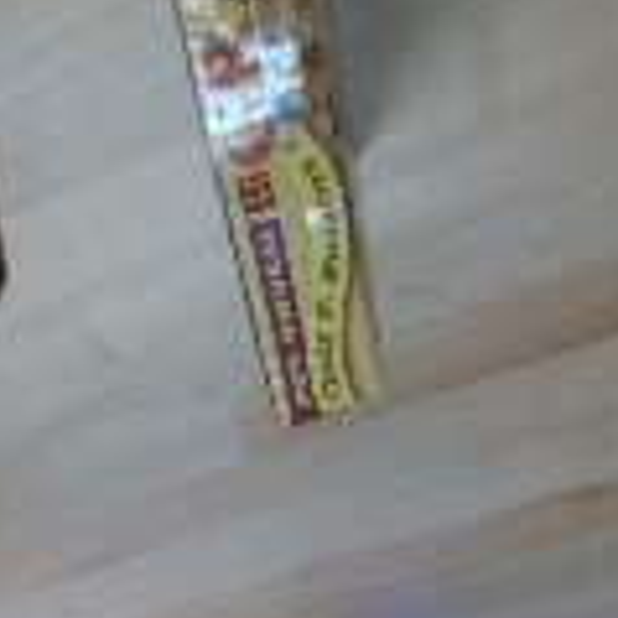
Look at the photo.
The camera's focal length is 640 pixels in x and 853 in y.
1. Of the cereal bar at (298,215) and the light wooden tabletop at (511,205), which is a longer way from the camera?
light wooden tabletop
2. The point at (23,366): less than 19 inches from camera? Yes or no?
Yes.
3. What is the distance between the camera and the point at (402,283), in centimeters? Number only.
33.2
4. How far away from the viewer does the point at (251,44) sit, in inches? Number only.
6.2
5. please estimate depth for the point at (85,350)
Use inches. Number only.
13.8
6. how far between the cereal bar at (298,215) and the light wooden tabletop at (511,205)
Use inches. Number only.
6.8
